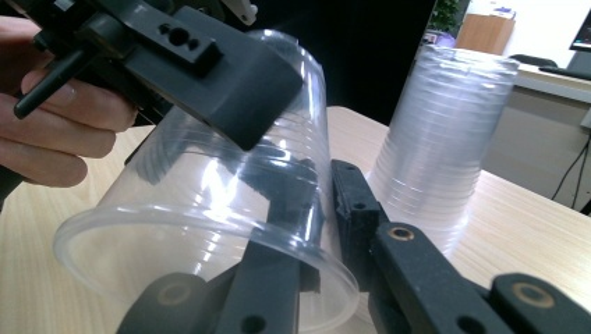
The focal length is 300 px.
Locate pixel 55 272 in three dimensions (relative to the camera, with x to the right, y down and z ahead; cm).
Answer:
(-17.9, 7.9, 22.4)

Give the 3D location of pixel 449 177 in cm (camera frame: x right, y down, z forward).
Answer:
(8.7, 0.6, 17.0)

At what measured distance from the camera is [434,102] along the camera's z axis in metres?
0.164

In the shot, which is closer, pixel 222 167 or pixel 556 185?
pixel 222 167

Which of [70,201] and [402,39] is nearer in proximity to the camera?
[70,201]

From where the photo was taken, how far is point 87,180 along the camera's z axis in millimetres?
332

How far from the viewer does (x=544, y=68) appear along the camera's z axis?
1.269m

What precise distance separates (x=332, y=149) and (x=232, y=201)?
424mm

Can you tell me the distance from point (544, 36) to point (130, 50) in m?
2.982

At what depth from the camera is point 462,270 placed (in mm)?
281

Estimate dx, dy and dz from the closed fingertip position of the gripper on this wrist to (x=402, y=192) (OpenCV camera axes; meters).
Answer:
(0.055, 0.009, 0.069)

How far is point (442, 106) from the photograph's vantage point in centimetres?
16.1

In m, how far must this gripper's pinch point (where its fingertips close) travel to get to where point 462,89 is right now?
0.099

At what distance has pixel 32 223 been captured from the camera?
26.4cm

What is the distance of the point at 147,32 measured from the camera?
7.2cm

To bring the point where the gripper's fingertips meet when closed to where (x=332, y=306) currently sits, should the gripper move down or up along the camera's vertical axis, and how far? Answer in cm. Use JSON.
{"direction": "down", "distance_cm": 3.2}

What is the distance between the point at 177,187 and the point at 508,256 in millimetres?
351

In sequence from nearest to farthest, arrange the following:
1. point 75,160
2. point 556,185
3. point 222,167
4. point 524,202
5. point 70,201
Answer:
point 222,167, point 75,160, point 70,201, point 524,202, point 556,185

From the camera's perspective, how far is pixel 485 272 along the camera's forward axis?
282mm

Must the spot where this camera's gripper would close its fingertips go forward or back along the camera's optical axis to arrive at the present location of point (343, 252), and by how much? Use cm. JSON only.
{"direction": "back", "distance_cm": 3.3}

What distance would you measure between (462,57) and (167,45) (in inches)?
5.80

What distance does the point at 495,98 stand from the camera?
0.155 metres

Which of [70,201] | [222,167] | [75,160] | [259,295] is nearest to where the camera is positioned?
[259,295]

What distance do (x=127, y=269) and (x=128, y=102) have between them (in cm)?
8.1

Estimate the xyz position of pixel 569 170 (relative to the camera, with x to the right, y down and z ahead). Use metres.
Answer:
(1.090, 0.015, 1.195)

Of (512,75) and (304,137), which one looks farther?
(512,75)
